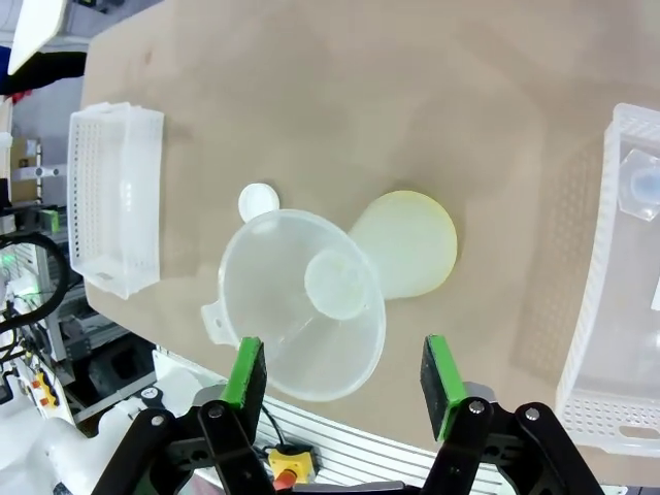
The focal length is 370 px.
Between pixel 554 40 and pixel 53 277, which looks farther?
pixel 53 277

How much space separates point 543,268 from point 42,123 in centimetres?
374.8

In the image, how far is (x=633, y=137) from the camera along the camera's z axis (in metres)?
0.251

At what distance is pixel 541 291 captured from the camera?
0.320m

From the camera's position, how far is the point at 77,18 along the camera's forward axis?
1.886 meters

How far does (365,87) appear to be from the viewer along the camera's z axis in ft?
1.186

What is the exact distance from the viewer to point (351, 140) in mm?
380

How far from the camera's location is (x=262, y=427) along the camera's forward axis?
0.726 metres

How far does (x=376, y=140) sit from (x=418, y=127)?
45 millimetres

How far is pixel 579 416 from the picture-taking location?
11.09 inches

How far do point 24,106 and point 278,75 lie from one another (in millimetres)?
4091

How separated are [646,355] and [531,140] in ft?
0.823

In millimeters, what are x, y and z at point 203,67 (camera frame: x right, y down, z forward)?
(-177, -258, 450)

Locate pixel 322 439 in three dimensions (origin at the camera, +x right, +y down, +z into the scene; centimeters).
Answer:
(-1.9, 35.9, 66.0)

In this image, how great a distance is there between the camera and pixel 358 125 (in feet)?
1.224

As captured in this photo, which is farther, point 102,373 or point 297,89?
point 102,373

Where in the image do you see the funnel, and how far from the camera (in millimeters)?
[304, 299], 237 millimeters

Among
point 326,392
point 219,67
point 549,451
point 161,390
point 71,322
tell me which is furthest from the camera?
point 71,322
